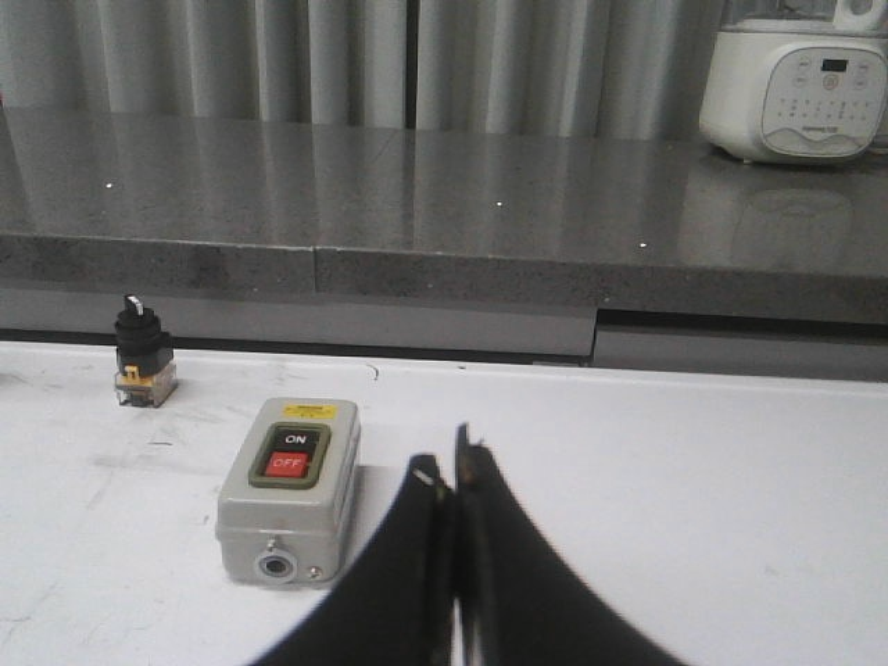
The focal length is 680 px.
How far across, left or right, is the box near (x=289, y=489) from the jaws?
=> Roughly 7.6 cm left for the box.
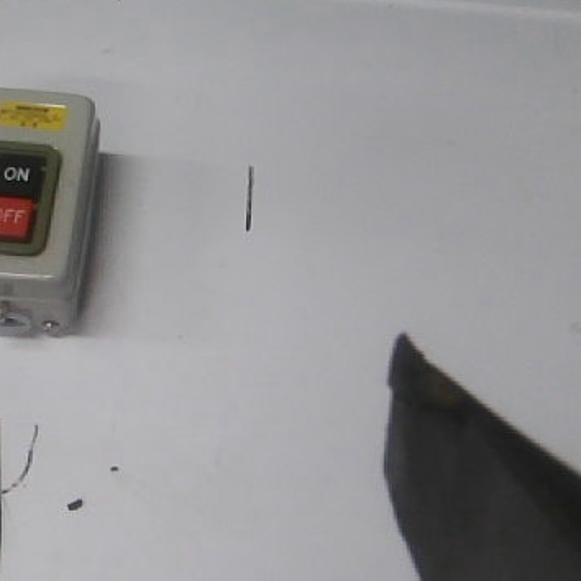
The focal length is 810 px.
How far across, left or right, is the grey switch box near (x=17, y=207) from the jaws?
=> Roughly 6.6 cm left for the grey switch box.
